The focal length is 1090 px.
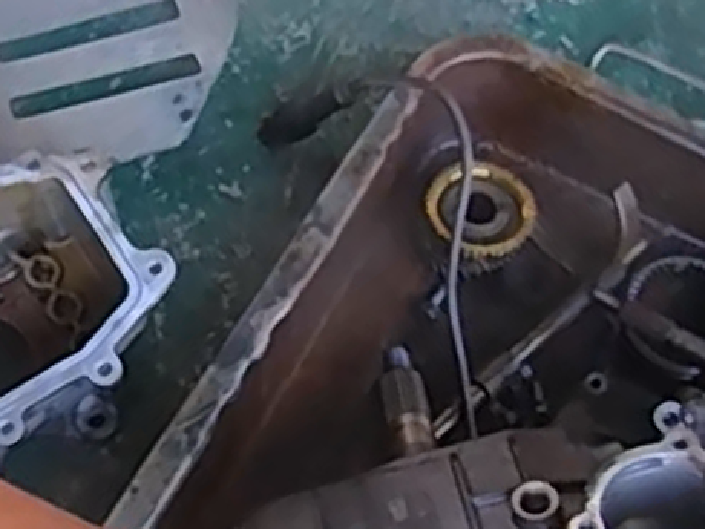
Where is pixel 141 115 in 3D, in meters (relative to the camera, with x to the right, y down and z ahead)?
(-0.160, -0.112, 0.831)

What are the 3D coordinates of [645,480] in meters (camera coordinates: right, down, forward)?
(0.145, 0.107, 0.543)

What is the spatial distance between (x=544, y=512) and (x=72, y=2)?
0.56 m

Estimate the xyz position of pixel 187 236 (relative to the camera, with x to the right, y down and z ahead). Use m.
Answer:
(-0.122, -0.020, 0.809)

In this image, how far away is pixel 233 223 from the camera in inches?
32.08

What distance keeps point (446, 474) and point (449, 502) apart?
19mm

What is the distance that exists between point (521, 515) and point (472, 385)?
0.19m

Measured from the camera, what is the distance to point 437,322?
30.56 inches

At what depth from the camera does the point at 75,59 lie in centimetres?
85.7

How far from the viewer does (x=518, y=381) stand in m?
0.76

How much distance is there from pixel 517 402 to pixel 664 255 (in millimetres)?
173

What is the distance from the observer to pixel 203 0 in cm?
87.7

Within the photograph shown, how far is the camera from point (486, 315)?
0.79 metres

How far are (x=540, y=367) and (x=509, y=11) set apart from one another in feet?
1.07

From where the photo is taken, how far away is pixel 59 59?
2.807ft

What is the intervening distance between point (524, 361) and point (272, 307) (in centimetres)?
19.4

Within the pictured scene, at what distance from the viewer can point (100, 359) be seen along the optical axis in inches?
24.78

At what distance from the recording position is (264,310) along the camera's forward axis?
0.69 metres
